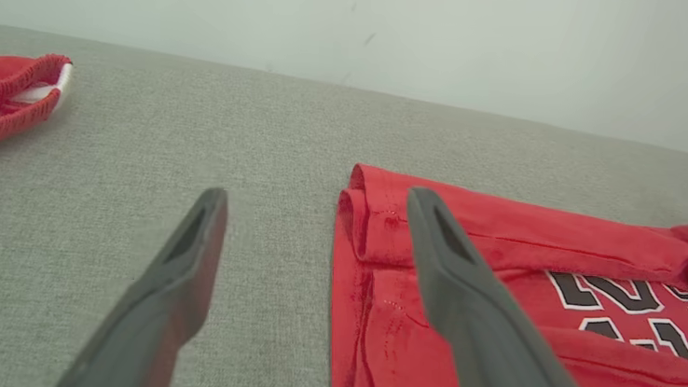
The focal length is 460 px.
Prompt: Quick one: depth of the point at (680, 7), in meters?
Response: The camera is 0.639 meters from the point at (680, 7).

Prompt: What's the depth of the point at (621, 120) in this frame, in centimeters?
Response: 75.1 centimeters or so.

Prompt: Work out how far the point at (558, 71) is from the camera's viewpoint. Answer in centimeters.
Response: Its depth is about 67.0 centimeters.

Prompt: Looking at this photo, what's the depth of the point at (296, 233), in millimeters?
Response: Close to 248 millimeters.

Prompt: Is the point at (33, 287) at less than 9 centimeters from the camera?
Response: no

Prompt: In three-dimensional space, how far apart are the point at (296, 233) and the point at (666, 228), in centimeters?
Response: Best guess: 27.9 centimeters.

